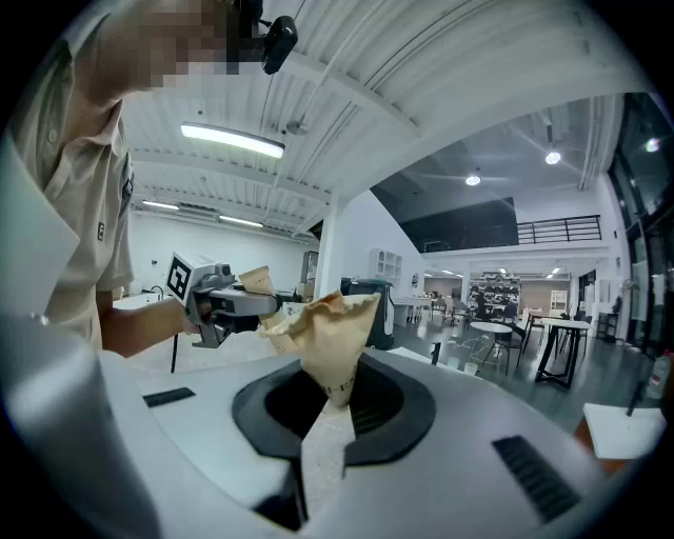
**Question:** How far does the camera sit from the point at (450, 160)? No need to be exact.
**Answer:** about 4.8 m

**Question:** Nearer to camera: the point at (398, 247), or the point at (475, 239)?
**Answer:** the point at (398, 247)

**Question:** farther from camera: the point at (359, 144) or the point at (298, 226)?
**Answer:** the point at (298, 226)

